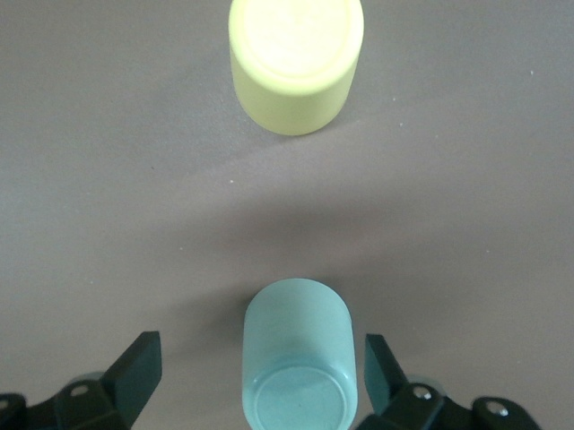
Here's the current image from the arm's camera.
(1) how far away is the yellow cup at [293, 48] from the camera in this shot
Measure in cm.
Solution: 14.3 centimeters
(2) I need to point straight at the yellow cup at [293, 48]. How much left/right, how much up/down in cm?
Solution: 1.3 centimeters to the right; 13.1 centimeters up
